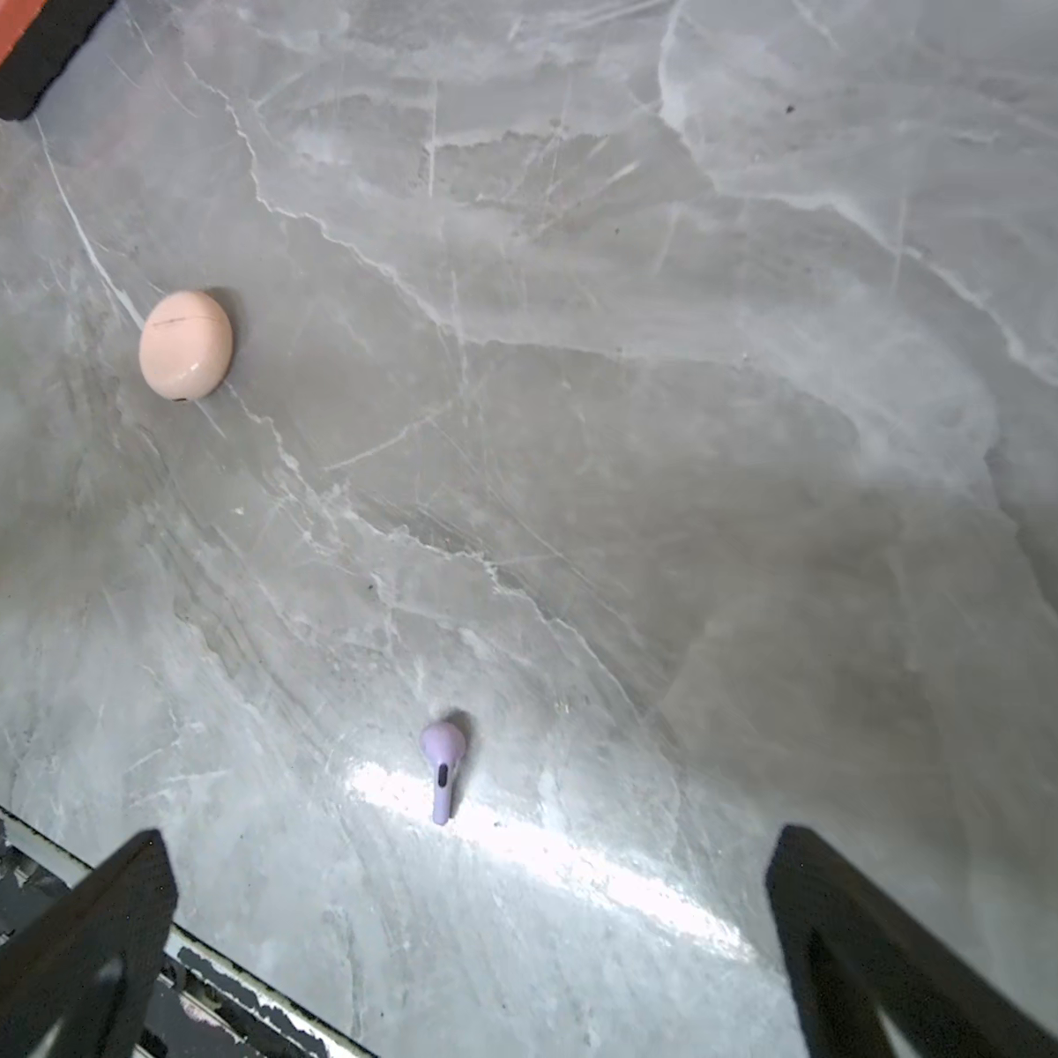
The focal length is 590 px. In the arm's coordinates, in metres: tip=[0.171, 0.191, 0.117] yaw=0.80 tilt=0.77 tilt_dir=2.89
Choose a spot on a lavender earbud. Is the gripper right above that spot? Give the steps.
Lavender earbud: at (443, 740)
Where the gripper would land: (607, 757)
Gap right in the image ≈ -0.054 m
Gap up in the image ≈ 0.002 m
Image right, in the arm's axes = (cos(yaw), sin(yaw)) = (cos(0.80), sin(0.80)) = (0.697, 0.717)
Image up, in the arm's axes = (-sin(yaw), cos(yaw)) = (-0.717, 0.697)
Move = gap right × image right + gap up × image up = -0.054 × (0.697, 0.717) + 0.002 × (-0.717, 0.697) = (-0.039, -0.037) m
Target = tip + move = (0.171, 0.191) + (-0.039, -0.037) = (0.132, 0.154) m
Length of the move = √((-0.039)² + (-0.037)²) = 0.054 m
Lined up (within 0.02 m)? 0.054 ≥ 0.02, so no
